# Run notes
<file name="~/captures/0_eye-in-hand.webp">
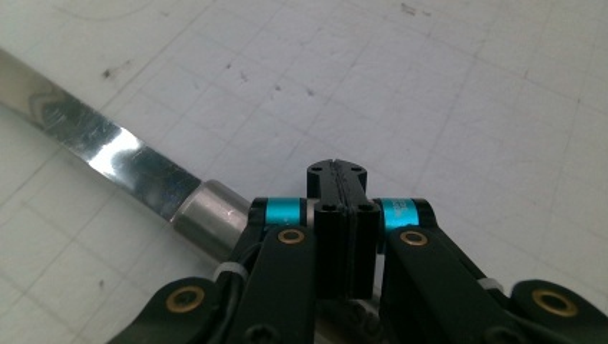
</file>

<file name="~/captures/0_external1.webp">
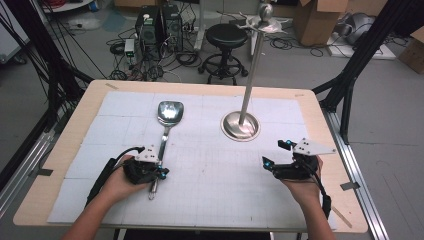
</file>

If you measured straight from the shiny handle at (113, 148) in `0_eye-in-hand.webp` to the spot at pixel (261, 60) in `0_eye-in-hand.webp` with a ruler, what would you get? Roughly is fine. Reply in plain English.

7 centimeters

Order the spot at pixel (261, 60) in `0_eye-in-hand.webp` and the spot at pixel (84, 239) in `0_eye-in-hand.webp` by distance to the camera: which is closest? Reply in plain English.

The spot at pixel (84, 239) in `0_eye-in-hand.webp` is closest.

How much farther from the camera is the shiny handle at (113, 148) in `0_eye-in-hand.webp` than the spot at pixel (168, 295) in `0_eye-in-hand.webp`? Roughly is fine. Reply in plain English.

Around 6 centimeters deeper.

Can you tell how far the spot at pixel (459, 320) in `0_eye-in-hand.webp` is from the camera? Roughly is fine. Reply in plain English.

5 centimeters from the camera.

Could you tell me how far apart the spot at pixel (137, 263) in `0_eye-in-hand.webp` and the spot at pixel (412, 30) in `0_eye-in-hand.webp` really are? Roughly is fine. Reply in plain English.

I'd say 16 centimeters.

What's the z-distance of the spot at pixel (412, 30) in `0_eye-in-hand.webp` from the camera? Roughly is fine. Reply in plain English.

The camera is 15 centimeters from the spot at pixel (412, 30) in `0_eye-in-hand.webp`.

